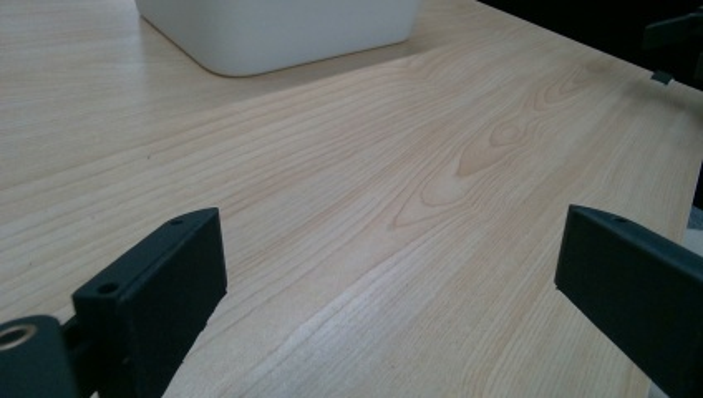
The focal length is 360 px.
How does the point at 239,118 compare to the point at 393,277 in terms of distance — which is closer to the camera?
the point at 393,277

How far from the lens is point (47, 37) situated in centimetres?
26.8

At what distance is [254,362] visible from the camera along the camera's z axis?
13.1cm

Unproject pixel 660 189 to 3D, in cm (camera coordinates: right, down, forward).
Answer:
(23.4, -0.7, 27.0)

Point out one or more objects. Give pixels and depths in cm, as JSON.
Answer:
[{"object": "white tub", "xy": [282, 32], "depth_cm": 27.1}]

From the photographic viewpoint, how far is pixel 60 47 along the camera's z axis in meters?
0.261

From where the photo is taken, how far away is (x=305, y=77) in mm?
296

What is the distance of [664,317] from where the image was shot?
0.218 ft

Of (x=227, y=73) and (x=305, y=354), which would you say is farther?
(x=227, y=73)

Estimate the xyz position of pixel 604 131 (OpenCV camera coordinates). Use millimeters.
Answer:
(229, -61, 324)

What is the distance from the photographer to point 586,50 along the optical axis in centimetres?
51.0

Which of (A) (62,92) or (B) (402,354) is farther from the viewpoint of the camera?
(A) (62,92)

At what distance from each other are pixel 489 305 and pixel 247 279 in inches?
4.37

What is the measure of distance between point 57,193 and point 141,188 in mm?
35

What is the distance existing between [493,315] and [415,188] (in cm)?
8.5

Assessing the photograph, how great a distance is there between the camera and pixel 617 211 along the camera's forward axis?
0.788 feet

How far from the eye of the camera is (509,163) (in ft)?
0.847

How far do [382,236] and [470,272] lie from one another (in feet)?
0.155
